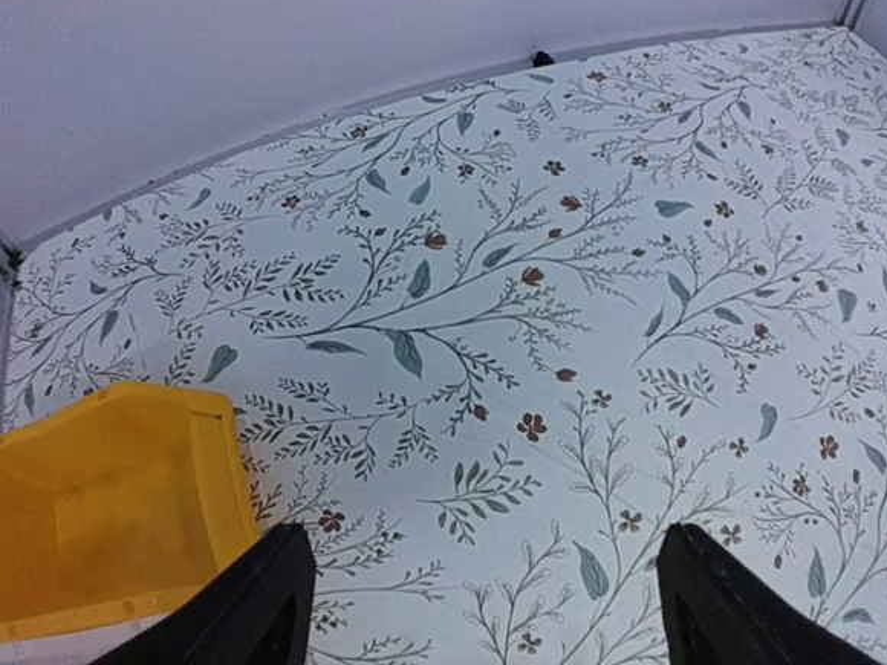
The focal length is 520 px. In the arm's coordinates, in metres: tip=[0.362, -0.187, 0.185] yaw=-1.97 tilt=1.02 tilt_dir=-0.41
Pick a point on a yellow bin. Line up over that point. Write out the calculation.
Yellow bin: at (127, 508)
Going straight down, the gripper lands at: (484, 577)
Gap right in the picture ≈ -0.227 m
Gap up in the picture ≈ 0.018 m
Picture right, in the arm's axes = (cos(yaw), sin(yaw)) = (cos(-1.97), sin(-1.97)) = (-0.389, -0.921)
Picture up, in the arm's axes = (-sin(yaw), cos(yaw)) = (0.921, -0.389)
Move = gap right × picture right + gap up × picture up = -0.227 × (-0.389, -0.921) + 0.018 × (0.921, -0.389) = (0.105, 0.202) m
Target = tip + move = (0.362, -0.187) + (0.105, 0.202) = (0.467, 0.015) m
Length of the move = √(0.105² + 0.202²) = 0.228 m
Lined up before the move (within 0.02 m)? 0.228 ≥ 0.02, so no
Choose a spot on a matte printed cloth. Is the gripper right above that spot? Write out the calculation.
Matte printed cloth: at (528, 320)
Going straight down, the gripper lands at: (484, 577)
Gap right in the picture ≈ 0.030 m
Gap up in the picture ≈ 0.159 m
Picture right, in the arm's axes = (cos(yaw), sin(yaw)) = (cos(-1.97), sin(-1.97)) = (-0.389, -0.921)
Picture up, in the arm's axes = (-sin(yaw), cos(yaw)) = (0.921, -0.389)
Move = gap right × picture right + gap up × picture up = 0.030 × (-0.389, -0.921) + 0.159 × (0.921, -0.389) = (0.135, -0.089) m
Target = tip + move = (0.362, -0.187) + (0.135, -0.089) = (0.497, -0.276) m
Length of the move = √(0.135² + (-0.089)²) = 0.162 m
Lined up (within 0.02 m)? 0.162 ≥ 0.02, so no
